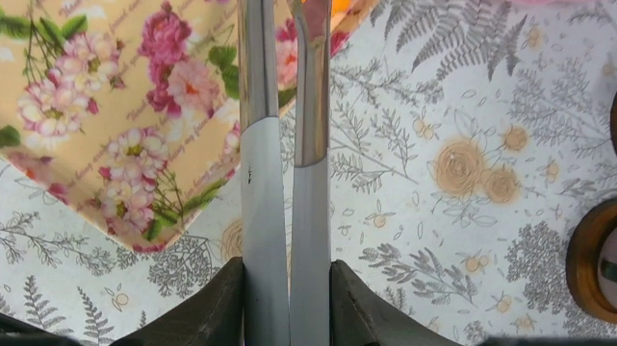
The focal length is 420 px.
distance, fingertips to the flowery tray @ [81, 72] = 0.195 meters
